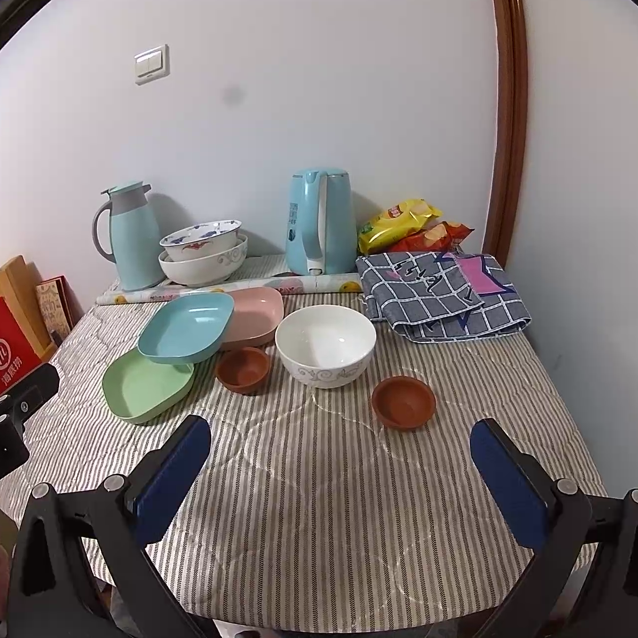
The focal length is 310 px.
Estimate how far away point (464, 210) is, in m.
0.667
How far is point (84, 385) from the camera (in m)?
0.364
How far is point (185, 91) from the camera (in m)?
0.450
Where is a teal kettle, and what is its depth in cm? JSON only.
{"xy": [135, 235], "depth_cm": 52.4}
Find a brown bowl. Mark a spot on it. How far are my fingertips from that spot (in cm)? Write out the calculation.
Where the fingertips would meet: at (343, 415), depth ≈ 12.9 cm
Brown bowl: at (402, 401), depth ≈ 35.0 cm
Ahead = object depth − fingertip depth = 35.0 − 12.9 = 22.1 cm
Right of the fingertips ≈ 7.1 cm
Down from the fingertips ≈ 4.7 cm
Distance = √(ahead² + right² + down²) = √(22.1² + 7.1² + 4.7²) = 23.7 cm
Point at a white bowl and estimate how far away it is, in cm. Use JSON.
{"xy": [325, 343], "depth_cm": 41.5}
